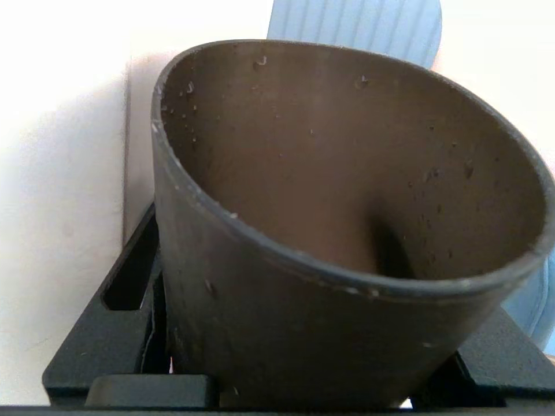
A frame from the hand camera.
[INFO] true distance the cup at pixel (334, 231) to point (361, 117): 1.5 in
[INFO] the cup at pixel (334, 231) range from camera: 5.2 in
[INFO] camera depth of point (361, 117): 4.5 in
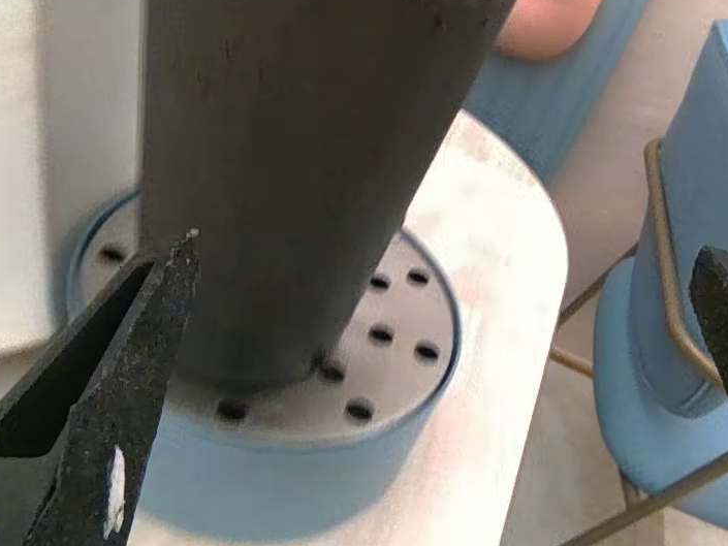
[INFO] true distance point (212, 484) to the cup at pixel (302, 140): 4.3 in
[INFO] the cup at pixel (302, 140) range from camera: 5.6 in
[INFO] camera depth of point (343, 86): 5.3 in
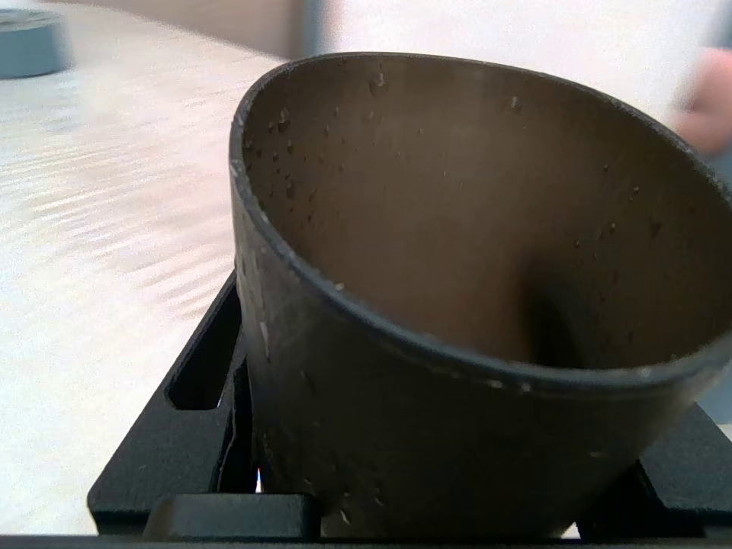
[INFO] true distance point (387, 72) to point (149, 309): 10.3 in
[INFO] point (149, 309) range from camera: 12.3 in
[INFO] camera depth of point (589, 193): 4.1 in
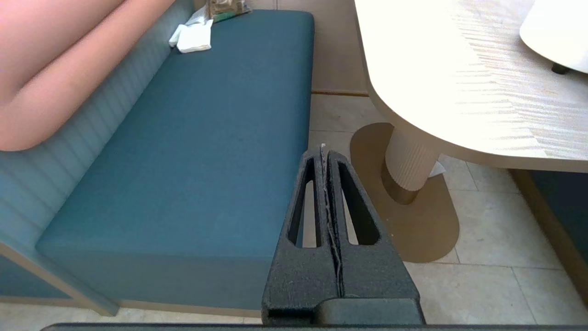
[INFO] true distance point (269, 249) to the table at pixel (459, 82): 16.3 in
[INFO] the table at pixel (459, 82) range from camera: 17.2 in
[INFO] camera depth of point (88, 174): 26.2 in
